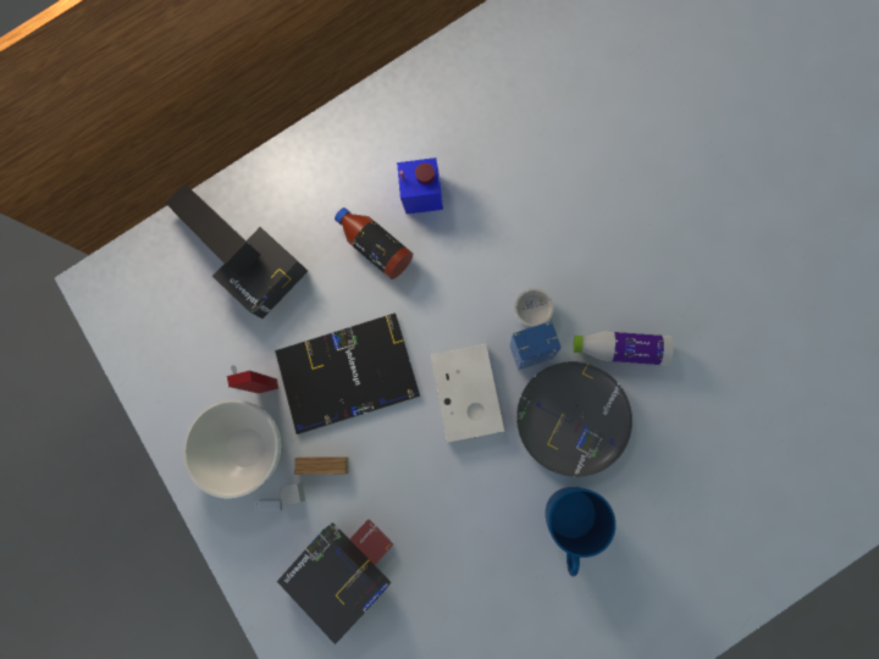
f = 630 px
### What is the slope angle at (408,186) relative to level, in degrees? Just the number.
1

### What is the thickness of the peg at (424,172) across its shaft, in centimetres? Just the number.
3.3

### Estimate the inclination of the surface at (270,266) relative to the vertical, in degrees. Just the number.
90

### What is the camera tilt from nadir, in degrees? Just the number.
11

